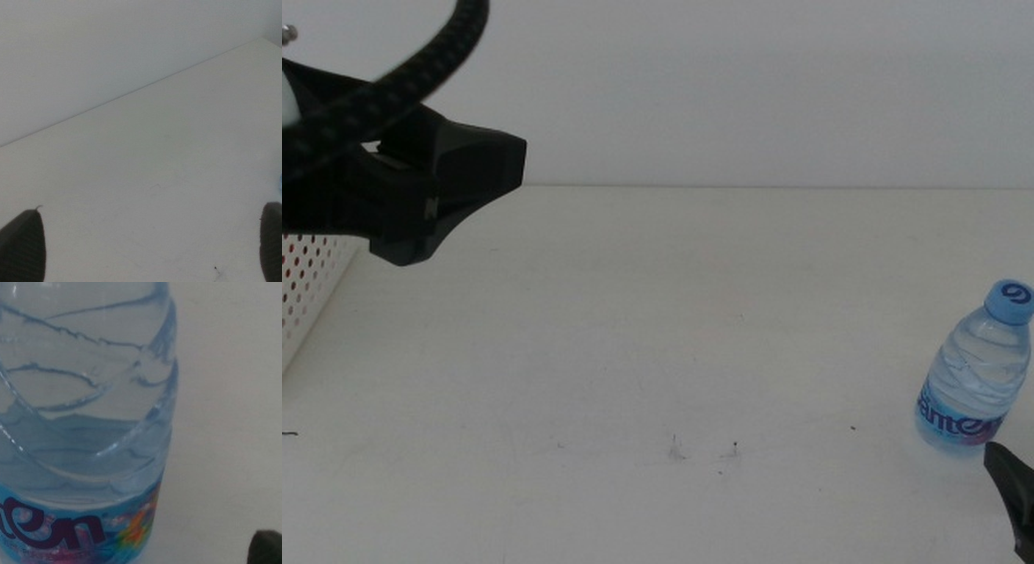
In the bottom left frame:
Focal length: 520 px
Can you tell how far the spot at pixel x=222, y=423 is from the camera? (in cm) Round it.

about 30 centimeters

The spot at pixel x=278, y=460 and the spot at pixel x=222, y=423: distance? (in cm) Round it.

about 4 centimeters

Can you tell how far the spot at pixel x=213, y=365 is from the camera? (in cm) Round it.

about 35 centimeters

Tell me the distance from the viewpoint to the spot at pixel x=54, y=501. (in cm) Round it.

about 16 centimeters

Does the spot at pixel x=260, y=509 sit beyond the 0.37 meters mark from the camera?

no

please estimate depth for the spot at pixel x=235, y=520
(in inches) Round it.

about 10 inches

